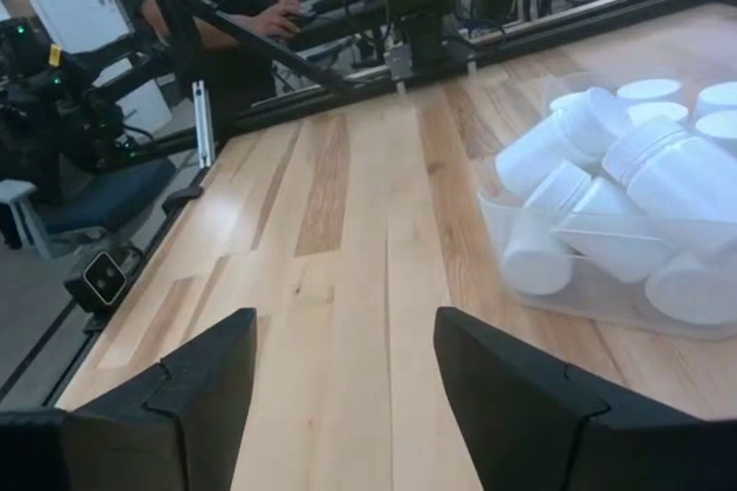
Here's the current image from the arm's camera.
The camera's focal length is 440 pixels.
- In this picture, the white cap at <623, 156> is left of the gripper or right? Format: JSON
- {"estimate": "right"}
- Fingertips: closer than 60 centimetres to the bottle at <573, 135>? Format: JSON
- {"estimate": true}
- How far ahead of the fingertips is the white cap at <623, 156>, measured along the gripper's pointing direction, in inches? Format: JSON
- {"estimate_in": 5.6}
